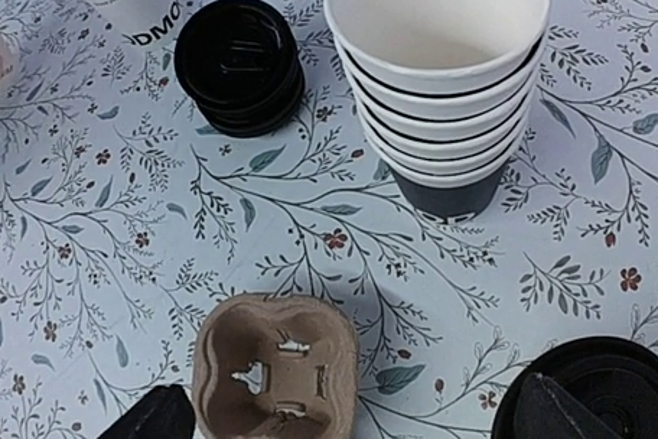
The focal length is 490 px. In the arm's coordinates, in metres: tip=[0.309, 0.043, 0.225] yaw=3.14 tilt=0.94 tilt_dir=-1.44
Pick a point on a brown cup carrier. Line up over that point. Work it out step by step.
Brown cup carrier: at (276, 358)
Where the gripper would land: (415, 400)
Error right in the image ~ -0.092 m
Error up in the image ~ 0.031 m
Image right, in the arm's axes = (cos(yaw), sin(yaw)) = (cos(3.14), sin(3.14)) = (-1.000, 0.002)
Image up, in the arm's axes = (-sin(yaw), cos(yaw)) = (-0.002, -1.000)
Move = error right * image right + error up * image up = -0.092 * (-1.000, 0.002) + 0.031 * (-0.002, -1.000) = (0.092, -0.031) m
Goal = tip + move = (0.309, 0.043) + (0.092, -0.031) = (0.401, 0.012) m
Length of the move = sqrt(0.092**2 + (-0.031)**2) = 0.097 m
Lined up before moving (within 0.02 m)? 0.097 >= 0.02, so no
